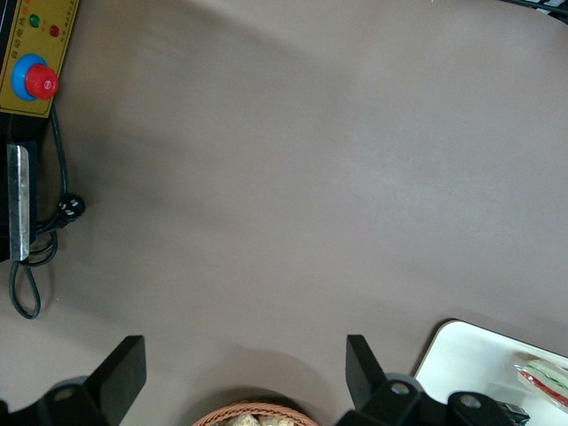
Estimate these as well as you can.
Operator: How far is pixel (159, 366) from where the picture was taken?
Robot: Close to 22.3 in.
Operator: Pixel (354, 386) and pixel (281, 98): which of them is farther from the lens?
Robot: That would be pixel (281, 98).
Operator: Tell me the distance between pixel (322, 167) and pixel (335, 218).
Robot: Best guess: 3.1 in.
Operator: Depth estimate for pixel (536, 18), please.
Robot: The camera is 18.4 in from pixel (536, 18).
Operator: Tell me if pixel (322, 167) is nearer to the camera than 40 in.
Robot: Yes
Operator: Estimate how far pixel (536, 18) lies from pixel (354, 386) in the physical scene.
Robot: Roughly 22.5 in in a straight line.
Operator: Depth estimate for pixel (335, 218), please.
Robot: Pixel (335, 218) sits about 20.4 in away.
